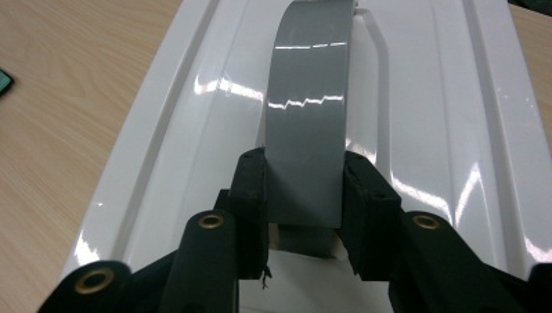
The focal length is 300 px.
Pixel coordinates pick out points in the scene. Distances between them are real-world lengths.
The direct distance between pixel (51, 166) and pixel (58, 43) works out to 16.6cm.
Between pixel (51, 166) and pixel (540, 276), the object deeper in the scene is pixel (51, 166).
Pixel (111, 39) has a depth from the camera of 34.5cm.
Comparing pixel (20, 31) and pixel (82, 110), the smaller distance from the camera belongs to pixel (82, 110).
The camera sees pixel (8, 33) at a depth of 35.9cm.
The range from the camera to pixel (58, 43) is 34.7cm.
